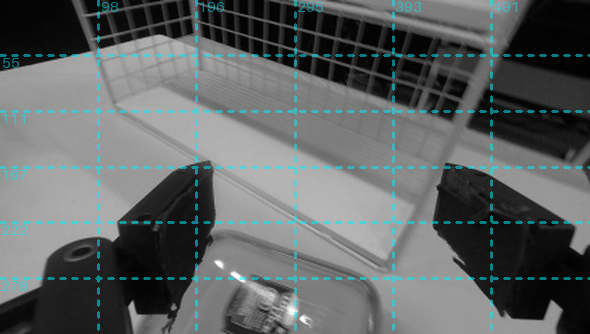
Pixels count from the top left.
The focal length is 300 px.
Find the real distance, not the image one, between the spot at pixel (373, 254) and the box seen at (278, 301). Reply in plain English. The 3D distance between the spot at pixel (373, 254) and the box seen at (278, 301) comes to 10.6 centimetres.
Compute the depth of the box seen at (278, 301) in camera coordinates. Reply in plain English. From the viewpoint of this photo, the box seen at (278, 301) is 17.4 centimetres away.
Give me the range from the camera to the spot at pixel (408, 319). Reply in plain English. Judging by eye, the spot at pixel (408, 319) is 22.3 centimetres from the camera.
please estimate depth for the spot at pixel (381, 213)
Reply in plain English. In this image, the depth of the spot at pixel (381, 213) is roughly 28.4 centimetres.
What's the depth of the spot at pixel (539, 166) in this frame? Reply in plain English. Measured from the camera, the spot at pixel (539, 166) is 40.6 centimetres away.
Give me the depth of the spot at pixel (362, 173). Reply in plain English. The distance between the lens and the spot at pixel (362, 173) is 32.7 centimetres.
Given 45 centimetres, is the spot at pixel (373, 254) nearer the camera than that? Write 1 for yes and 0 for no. 1
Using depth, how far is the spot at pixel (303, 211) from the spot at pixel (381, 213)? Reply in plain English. The Euclidean distance from the spot at pixel (303, 211) to the spot at pixel (381, 213) measures 7.3 centimetres.
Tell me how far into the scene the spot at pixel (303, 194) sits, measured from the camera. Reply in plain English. The depth of the spot at pixel (303, 194) is 29.8 centimetres.
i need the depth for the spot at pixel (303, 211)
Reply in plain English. The spot at pixel (303, 211) has a depth from the camera of 28.2 centimetres.
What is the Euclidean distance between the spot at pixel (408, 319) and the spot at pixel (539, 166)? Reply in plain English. A straight line from the spot at pixel (408, 319) to the spot at pixel (539, 166) would be 32.7 centimetres long.
